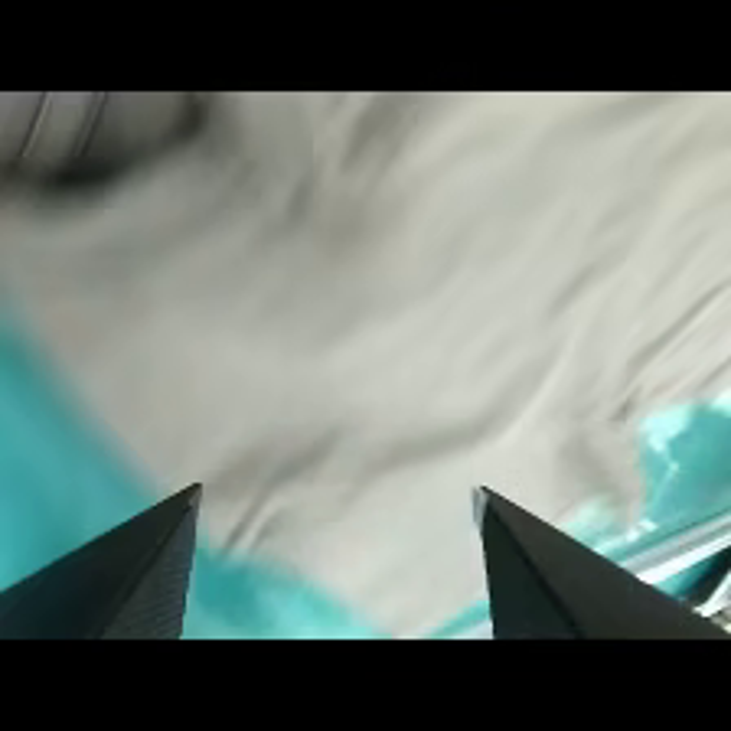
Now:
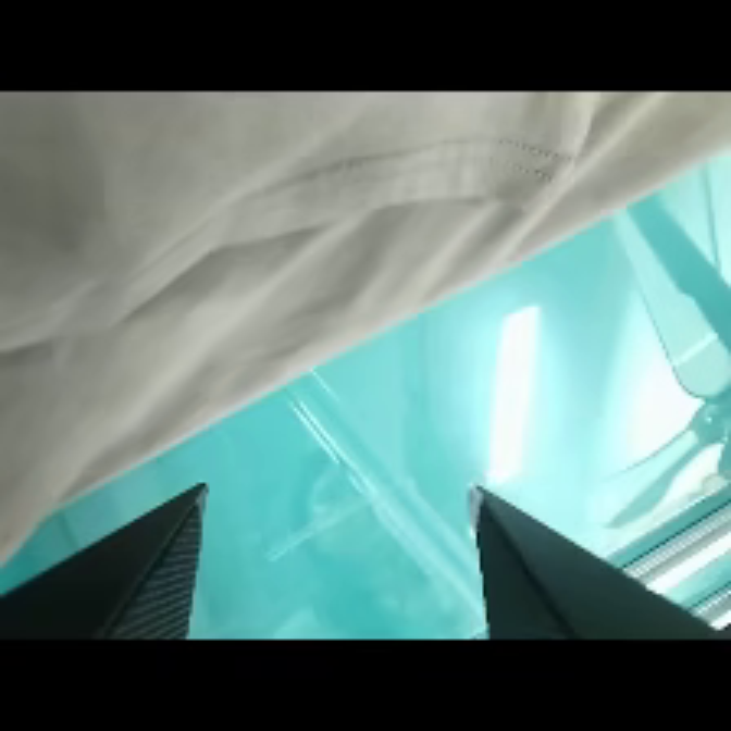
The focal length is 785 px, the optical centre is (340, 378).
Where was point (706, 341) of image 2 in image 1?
out of view
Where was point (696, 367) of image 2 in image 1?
out of view
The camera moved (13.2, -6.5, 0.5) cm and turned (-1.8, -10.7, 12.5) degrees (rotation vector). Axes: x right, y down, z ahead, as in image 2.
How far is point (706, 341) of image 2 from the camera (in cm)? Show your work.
In image 1: out of view, so can't triangulate
Depth by eye ≈ 40.3 cm
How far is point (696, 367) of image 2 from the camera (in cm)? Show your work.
In image 1: out of view, so can't triangulate
Depth by eye ≈ 41.3 cm
